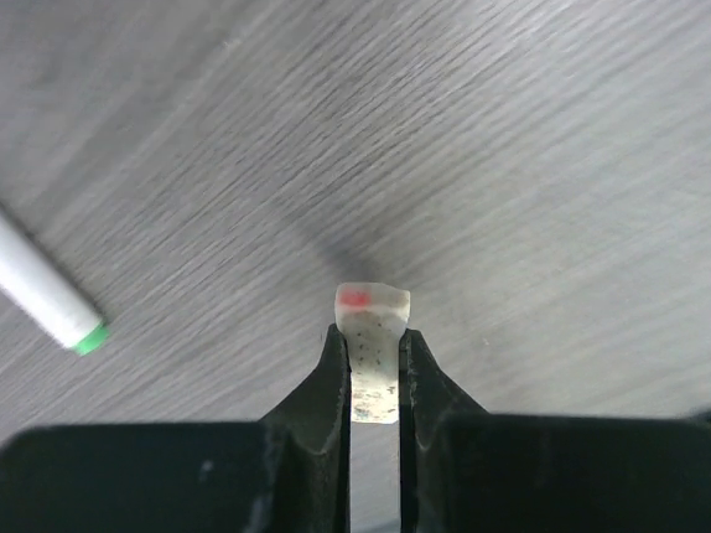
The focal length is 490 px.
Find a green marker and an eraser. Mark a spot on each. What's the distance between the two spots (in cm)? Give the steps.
Green marker: at (46, 299), depth ≈ 15.1 cm
Eraser: at (373, 310), depth ≈ 13.4 cm
Difference across the image ≈ 10.4 cm
Depth difference = 15.1 - 13.4 = 1.7 cm
Total distance = √(difference across the image² + depth difference²) = √(10.4² + 1.7²) = 10.5 cm
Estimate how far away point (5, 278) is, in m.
0.143
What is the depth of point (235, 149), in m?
0.128
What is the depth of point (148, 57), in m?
0.112
